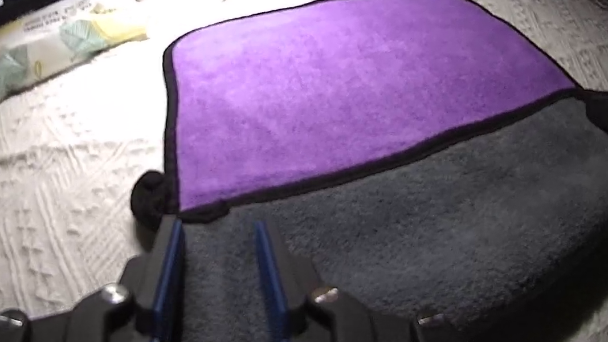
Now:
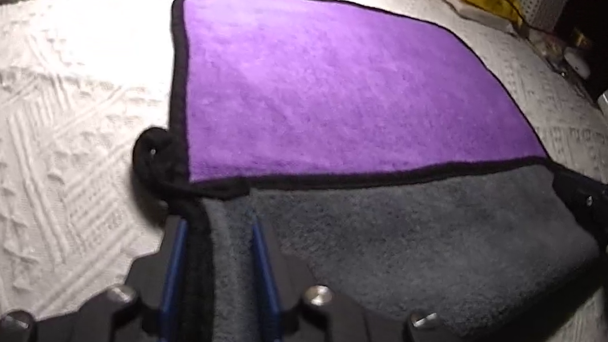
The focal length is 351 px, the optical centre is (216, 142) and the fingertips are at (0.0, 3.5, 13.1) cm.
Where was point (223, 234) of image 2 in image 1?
[203, 254]
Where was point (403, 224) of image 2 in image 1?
[397, 209]
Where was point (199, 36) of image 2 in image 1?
[188, 78]
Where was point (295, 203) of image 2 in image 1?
[274, 212]
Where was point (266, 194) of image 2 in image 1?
[244, 209]
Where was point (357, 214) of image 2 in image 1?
[342, 210]
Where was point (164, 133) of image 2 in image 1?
[158, 175]
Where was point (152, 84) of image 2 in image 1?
[149, 134]
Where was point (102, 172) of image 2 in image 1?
[110, 220]
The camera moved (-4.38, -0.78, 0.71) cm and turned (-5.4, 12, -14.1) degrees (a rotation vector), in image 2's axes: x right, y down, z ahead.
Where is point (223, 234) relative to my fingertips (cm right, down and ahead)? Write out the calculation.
Same point in image 1: (203, 254)
Lens distortion: small
With the camera's turn undone = (203, 254) rotated by (5.4, -12, 14.1) degrees = (106, 207)
Shift in x = 106 - 223 = -117 px
Pixels from centre = 106 - 216 = -110 px
Depth = (focal length * move right - pixels from centre * move ahead) / shift = (351 * (-4.38) - (-110) * 0.71) / (-117) = (-1537.38 - (-78.1)) / (-117) = -1459.28 / (-117) = 12.5 cm
Right of the camera = (x - centre x) * depth / focal length = (223 - 216) * 12.5 / 351 = 0.2 cm
Down from the camera = (y - centre y) * depth / focal length = (234 - 142) * 12.5 / 351 = 3.3 cm
From the fingertips = (right, down, depth) - fingertips = (0.2, 3.3, 12.5) - (0.0, 3.5, 13.1) = (0.2, -0.2, -0.6) cm
Between the fingers? yes
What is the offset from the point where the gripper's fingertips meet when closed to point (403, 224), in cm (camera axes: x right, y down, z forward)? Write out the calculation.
Same point in image 1: (397, 209)
Lens distortion: too large to triangulate
Estimated depth ≈ 13.6 cm
Right of the camera ≈ 8.2 cm
Down from the camera ≈ 3.6 cm
From the fingertips = (right, down, depth) - fingertips = (8.2, 3.6, 13.6) - (0.0, 3.5, 13.1) = (8.2, 0.1, 0.5) cm
Between the fingers? no
